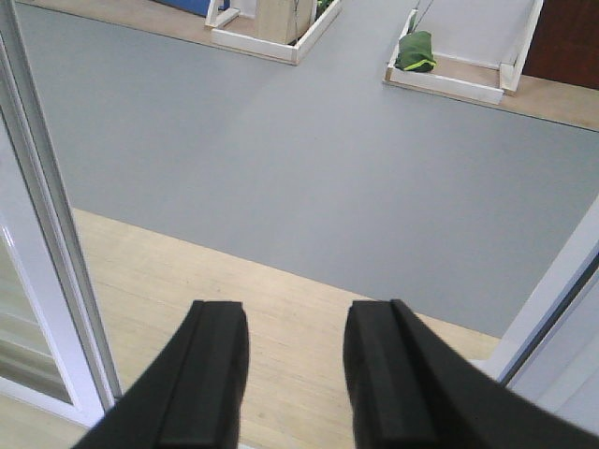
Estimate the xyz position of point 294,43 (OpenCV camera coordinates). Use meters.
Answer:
(-0.038, -0.988, 2.809)

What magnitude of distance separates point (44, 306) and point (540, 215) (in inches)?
69.55

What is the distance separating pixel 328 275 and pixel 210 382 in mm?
1413

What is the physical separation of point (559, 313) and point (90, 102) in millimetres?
2163

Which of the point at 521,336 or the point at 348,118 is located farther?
the point at 348,118

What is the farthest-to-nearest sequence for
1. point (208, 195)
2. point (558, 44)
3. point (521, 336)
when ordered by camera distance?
point (558, 44)
point (208, 195)
point (521, 336)

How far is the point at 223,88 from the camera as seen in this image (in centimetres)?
240.3

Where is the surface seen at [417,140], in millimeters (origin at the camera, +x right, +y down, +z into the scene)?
(554, -317, 2209)

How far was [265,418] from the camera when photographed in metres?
1.087

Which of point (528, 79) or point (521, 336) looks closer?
point (521, 336)

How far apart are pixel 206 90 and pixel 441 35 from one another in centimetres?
157.9

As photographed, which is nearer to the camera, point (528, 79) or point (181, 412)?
point (181, 412)

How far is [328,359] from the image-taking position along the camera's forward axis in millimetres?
1229

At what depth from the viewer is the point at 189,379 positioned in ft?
0.288

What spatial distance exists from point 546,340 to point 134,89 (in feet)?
7.275

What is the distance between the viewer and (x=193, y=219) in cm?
161.4

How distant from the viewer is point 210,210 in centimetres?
165.7

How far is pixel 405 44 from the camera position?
2685 mm

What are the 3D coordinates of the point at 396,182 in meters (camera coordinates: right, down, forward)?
(0.396, -0.103, 1.928)

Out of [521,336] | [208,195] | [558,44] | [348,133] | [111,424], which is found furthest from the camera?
[558,44]

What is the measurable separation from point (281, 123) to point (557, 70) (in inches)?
73.92

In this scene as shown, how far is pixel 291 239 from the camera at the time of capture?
158.9 cm

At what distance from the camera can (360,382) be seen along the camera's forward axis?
0.098m
